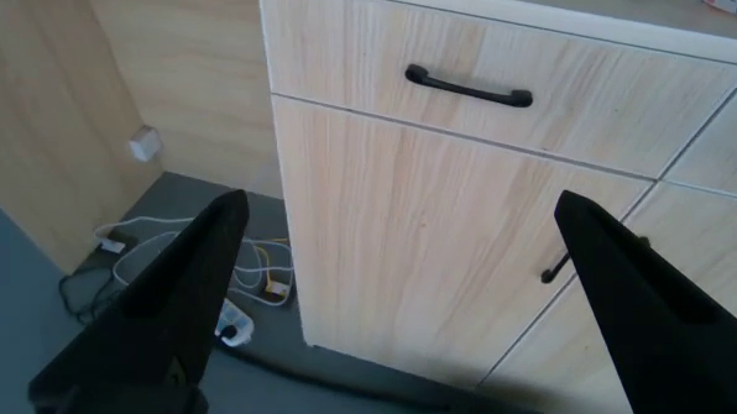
Depth of pixel (x=712, y=371) from the viewer? Report lengths in mm. ~68 millimetres.
Tell me if pixel (x=174, y=97) is farther away than pixel (x=600, y=164). Write 1 for yes and 0 for no. 1
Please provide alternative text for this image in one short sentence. A pale wood-grain cabinet with black handles stands beside tangled cables on a grey floor.
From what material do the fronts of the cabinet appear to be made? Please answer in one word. Wood
Give the depth of the drawer handle near (x=468, y=87) relative to the camera. Report lengths in mm. ~432 millimetres.
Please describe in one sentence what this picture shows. The picture shows a light wood-grain cabinet with dark handles, cables and a white power strip on the floor to its left, and two black gripper fingers in the foreground.
